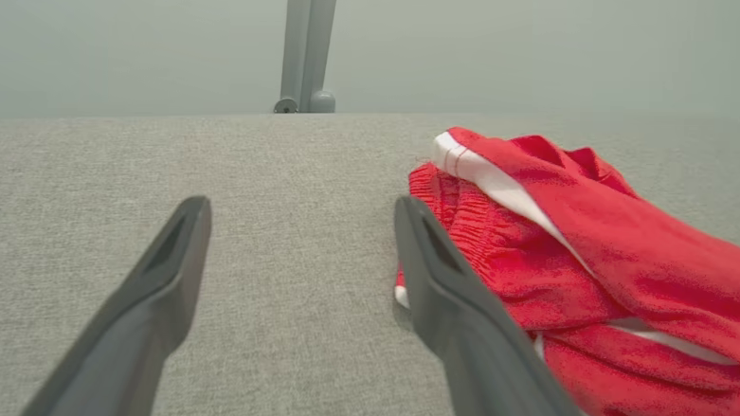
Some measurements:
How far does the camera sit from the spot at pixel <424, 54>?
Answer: Roughly 69cm
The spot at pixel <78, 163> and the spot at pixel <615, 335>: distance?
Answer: Roughly 27cm
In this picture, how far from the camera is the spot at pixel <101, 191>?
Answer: Roughly 23cm
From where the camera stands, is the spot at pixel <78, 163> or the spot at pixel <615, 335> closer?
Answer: The spot at pixel <615, 335>
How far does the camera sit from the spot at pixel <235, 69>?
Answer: Roughly 58cm
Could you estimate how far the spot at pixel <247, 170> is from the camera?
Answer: Roughly 27cm
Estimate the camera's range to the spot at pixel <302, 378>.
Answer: Roughly 17cm
